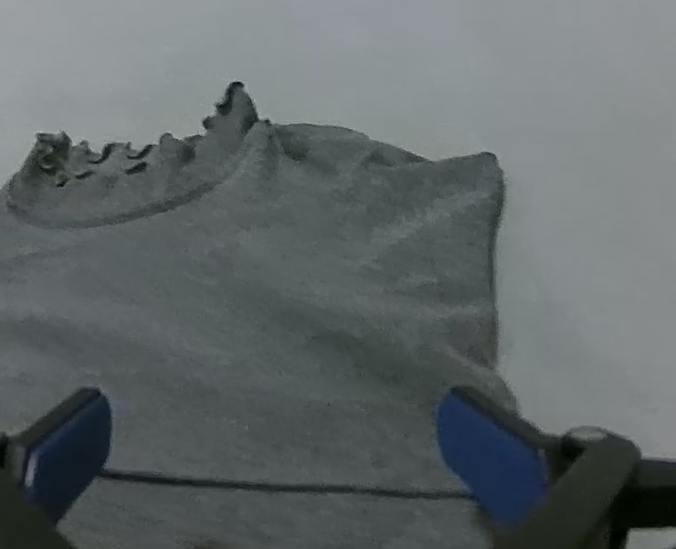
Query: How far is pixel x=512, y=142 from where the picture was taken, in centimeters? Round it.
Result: 28
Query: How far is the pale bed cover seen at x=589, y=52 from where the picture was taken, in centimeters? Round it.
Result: 32
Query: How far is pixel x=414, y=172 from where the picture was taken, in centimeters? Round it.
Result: 26
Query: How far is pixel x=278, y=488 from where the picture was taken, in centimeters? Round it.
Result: 19
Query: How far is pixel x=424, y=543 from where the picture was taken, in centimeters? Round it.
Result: 16
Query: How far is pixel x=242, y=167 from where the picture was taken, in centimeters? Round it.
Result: 31
